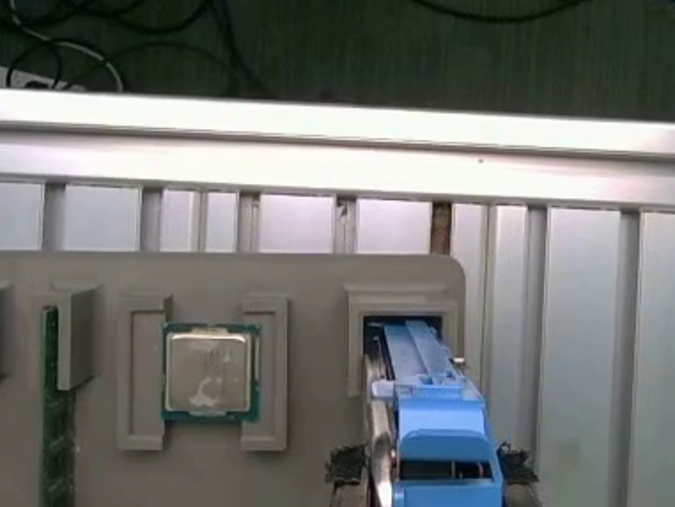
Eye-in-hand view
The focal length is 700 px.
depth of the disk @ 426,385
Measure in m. 0.161 m
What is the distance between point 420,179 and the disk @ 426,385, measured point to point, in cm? 14.0 cm
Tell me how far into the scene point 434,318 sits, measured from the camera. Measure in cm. 26.2 cm
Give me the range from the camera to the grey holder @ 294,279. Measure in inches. 11.1 in
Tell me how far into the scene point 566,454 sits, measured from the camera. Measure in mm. 291 mm
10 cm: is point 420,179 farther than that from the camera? yes
